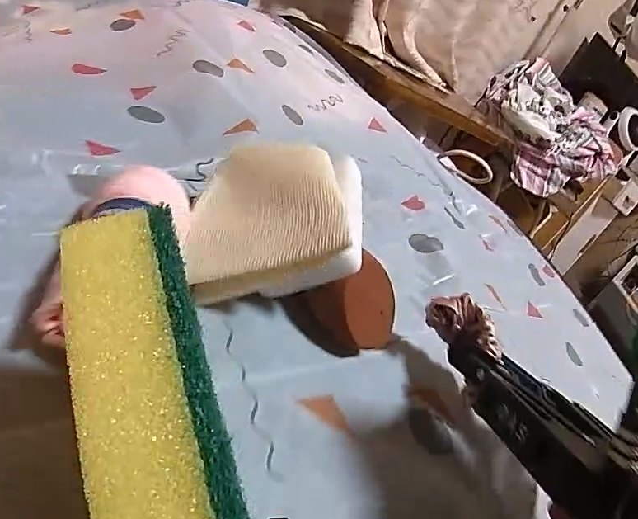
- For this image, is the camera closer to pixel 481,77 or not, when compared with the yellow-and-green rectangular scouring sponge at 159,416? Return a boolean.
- false
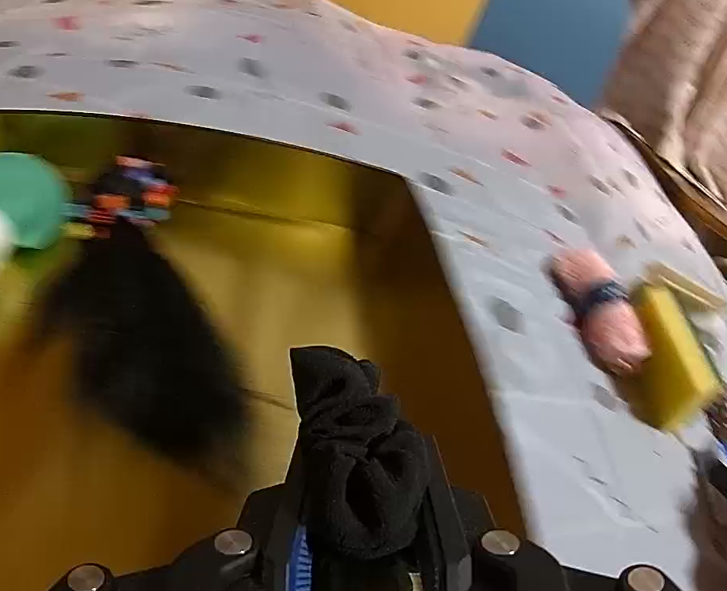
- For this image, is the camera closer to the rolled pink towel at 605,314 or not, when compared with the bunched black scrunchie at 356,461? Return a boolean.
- false
